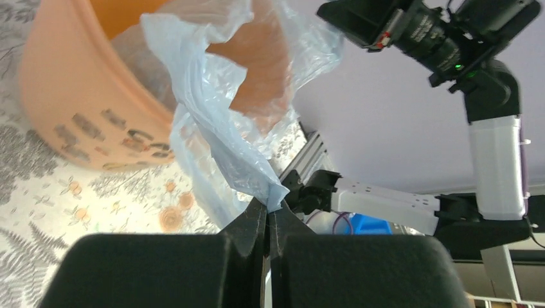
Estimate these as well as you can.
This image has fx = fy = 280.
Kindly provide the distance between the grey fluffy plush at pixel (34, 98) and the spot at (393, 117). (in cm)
I can't answer that: there isn't a grey fluffy plush in the photo.
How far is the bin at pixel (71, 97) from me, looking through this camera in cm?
The depth is 23.1 centimeters.
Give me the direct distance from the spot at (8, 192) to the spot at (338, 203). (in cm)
roughly 50.5 centimeters
